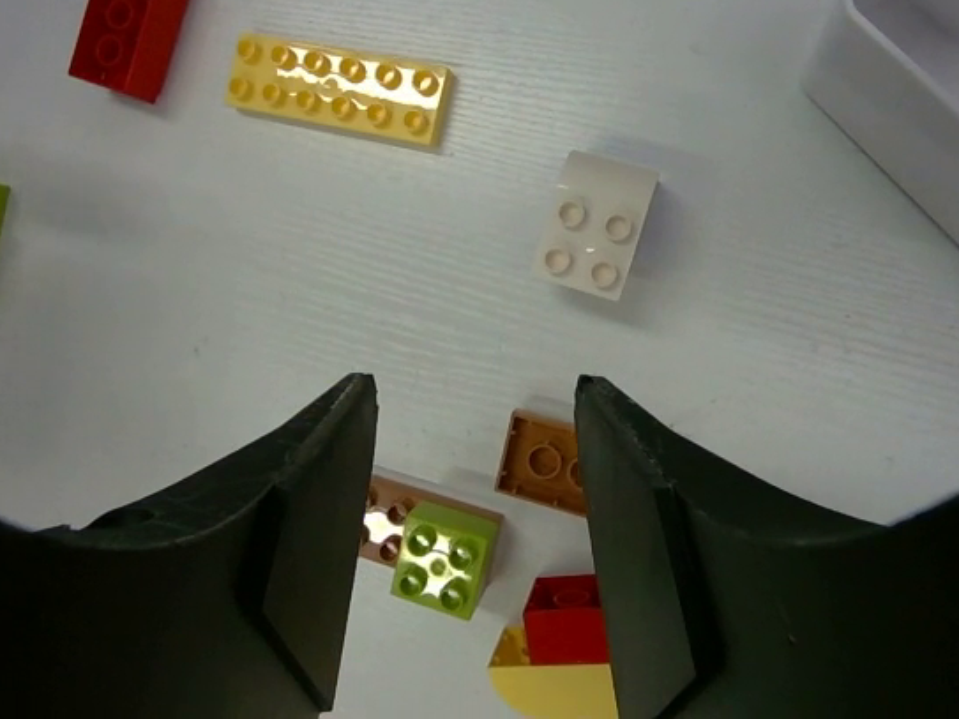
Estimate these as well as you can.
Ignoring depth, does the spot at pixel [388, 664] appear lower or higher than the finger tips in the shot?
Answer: Lower.
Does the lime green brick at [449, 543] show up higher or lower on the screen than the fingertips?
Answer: Lower.
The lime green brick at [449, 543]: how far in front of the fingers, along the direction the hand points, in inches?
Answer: 0.6 in.
